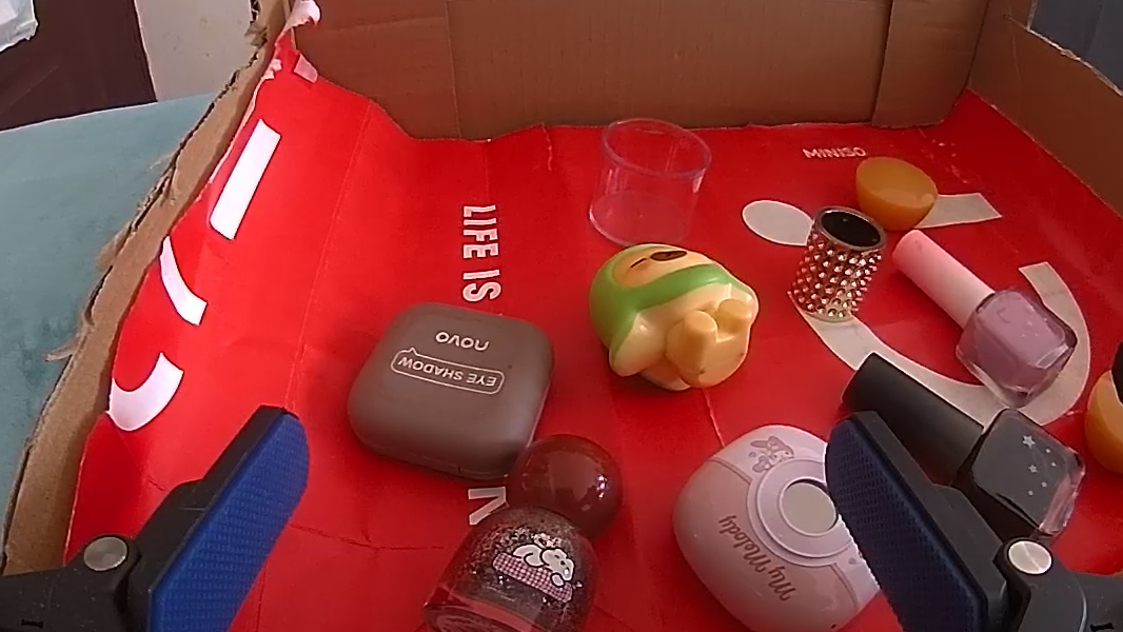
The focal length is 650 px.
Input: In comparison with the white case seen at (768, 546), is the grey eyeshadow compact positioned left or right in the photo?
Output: Left.
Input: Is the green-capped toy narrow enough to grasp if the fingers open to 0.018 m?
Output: No.
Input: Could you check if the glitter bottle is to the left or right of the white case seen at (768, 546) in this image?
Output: Left.
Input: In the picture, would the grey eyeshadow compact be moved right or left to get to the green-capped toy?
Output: Right.
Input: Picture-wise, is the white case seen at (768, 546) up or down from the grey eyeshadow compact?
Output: Down.
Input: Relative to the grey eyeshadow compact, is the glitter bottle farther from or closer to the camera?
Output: Closer.
